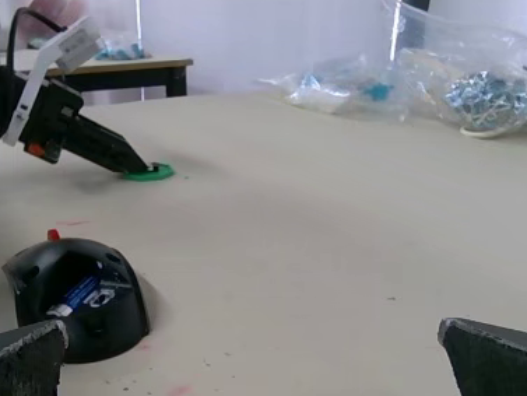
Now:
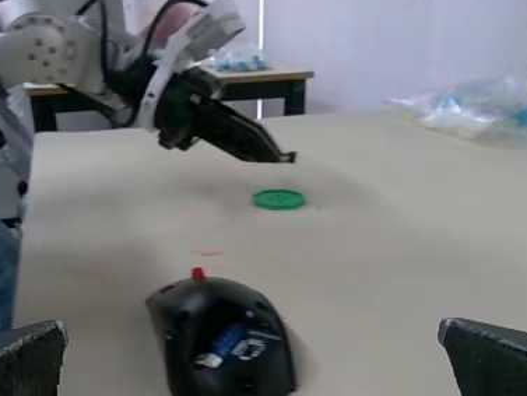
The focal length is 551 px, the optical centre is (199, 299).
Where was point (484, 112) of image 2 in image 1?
[341, 88]
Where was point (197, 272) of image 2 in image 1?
[52, 233]
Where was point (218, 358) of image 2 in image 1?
[69, 308]
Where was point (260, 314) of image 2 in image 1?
[111, 264]
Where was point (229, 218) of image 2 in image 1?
[96, 191]
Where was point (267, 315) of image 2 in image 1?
[118, 266]
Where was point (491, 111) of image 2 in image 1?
[347, 86]
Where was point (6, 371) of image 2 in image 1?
on the gripper
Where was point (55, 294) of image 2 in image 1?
out of view
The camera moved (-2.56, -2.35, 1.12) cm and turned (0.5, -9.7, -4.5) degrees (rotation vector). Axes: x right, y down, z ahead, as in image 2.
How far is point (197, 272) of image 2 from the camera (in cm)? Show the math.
Same point in image 1: (52, 233)
Lens distortion: small
Without the rotation = (52, 233) rotated by (-0.5, 9.7, 4.5) degrees = (154, 232)
Disparity in x = 154 - 197 = -43 px
Pixels from centre = 154 - 199 = -45 px
Depth = (focal length * move right - pixels from centre * move ahead) / disparity = (551 * (-2.56) - (-45) * 1.12) / (-43) = (-1410.56 - (-50.4)) / (-43) = -1360.16 / (-43) = 31.6 cm
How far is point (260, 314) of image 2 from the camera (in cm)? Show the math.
Same point in image 1: (111, 264)
Lens distortion: small
Without the rotation = (111, 264) rotated by (-0.5, 9.7, 4.5) degrees = (208, 266)
Disparity in x = 208 - 260 = -52 px
Pixels from centre = 208 - 199 = 9 px
Depth = (focal length * move right - pixels from centre * move ahead) / disparity = (551 * (-2.56) - 9 * 1.12) / (-52) = (-1410.56 - 10.08) / (-52) = -1420.64 / (-52) = 27.3 cm
